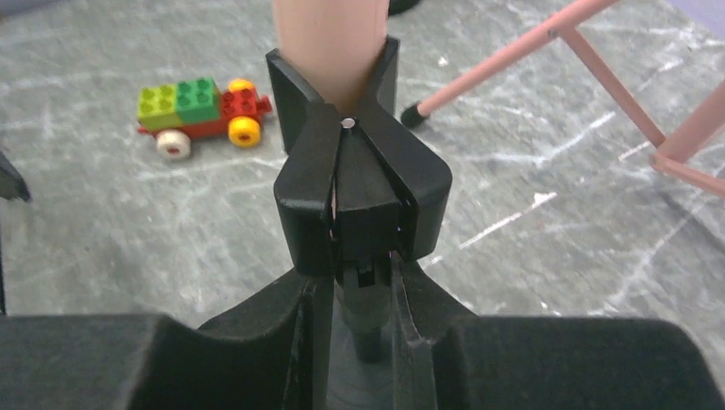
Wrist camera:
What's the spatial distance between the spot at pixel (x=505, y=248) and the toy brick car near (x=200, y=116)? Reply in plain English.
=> It comes to 0.280 meters.
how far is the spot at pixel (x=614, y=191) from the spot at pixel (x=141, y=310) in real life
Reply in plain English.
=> About 0.392 meters, straight-line.
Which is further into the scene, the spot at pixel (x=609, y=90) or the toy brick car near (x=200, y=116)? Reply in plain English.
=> the toy brick car near (x=200, y=116)
